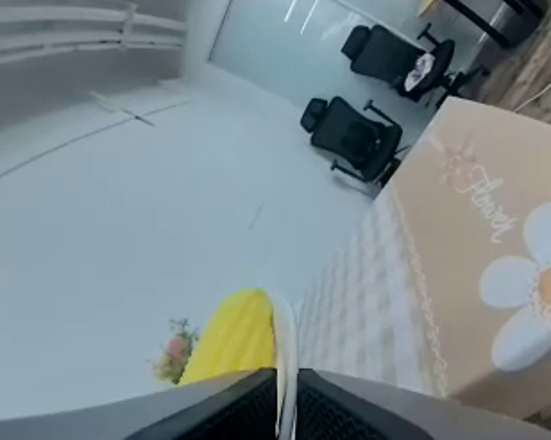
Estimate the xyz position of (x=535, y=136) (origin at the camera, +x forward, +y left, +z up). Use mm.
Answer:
(265, -342, 117)

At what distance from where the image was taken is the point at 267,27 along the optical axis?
2.447 m

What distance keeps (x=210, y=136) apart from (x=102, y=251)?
131.2cm

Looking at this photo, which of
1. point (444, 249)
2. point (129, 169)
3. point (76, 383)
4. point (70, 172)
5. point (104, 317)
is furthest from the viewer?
point (129, 169)

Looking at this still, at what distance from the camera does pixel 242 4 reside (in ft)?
7.807

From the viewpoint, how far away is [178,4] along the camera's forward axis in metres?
2.480

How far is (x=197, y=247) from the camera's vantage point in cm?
112.4

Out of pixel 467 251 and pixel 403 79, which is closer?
pixel 467 251

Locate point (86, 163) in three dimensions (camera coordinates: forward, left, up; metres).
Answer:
(1.237, 0.964, 0.297)

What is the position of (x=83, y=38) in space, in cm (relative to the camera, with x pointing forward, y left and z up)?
(151.6, 136.1, 129.1)

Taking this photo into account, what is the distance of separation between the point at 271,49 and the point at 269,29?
0.655ft

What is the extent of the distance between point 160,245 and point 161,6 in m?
2.991

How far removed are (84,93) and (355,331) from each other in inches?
95.09

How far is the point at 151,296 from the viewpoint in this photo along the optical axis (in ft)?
2.855

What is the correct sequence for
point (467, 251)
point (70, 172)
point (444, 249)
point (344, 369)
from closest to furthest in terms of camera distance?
1. point (467, 251)
2. point (444, 249)
3. point (344, 369)
4. point (70, 172)

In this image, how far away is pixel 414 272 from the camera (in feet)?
1.353

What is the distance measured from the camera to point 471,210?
0.343m

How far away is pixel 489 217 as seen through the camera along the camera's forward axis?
0.985 feet

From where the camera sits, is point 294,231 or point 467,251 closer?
point 467,251

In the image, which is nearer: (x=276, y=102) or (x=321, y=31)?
(x=321, y=31)

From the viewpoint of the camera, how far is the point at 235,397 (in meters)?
0.079

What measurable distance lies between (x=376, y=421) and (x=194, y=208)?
1329mm

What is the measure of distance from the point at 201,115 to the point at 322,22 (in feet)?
4.844
